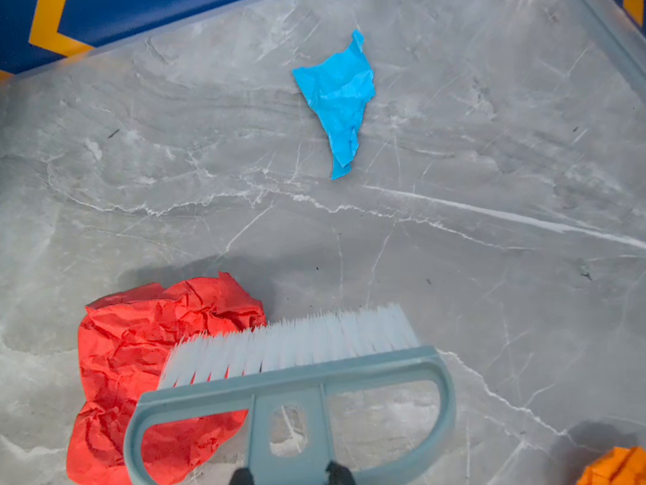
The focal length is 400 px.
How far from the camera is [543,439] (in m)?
0.21

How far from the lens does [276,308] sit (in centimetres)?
24.4

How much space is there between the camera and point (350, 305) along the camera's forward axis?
242 mm

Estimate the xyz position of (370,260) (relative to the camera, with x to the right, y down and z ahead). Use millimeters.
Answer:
(28, 11, 253)

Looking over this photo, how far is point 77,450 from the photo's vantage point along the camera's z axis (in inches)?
7.17

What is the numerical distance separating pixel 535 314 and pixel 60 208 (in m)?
0.32

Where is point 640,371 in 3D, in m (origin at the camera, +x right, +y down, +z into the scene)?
(0.164, 0.064, 0.220)

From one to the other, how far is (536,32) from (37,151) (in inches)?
15.56

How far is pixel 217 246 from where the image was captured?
26.3 centimetres

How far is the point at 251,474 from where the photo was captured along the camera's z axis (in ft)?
0.27

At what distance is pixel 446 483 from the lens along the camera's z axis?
0.20m

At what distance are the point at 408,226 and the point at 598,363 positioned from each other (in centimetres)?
12.2

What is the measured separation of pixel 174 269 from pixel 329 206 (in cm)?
11.0

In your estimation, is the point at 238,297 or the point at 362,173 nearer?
the point at 238,297

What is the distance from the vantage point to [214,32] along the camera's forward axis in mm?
344

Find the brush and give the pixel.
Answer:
(293,371)

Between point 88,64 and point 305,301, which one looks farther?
point 88,64

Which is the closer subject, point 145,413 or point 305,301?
point 145,413
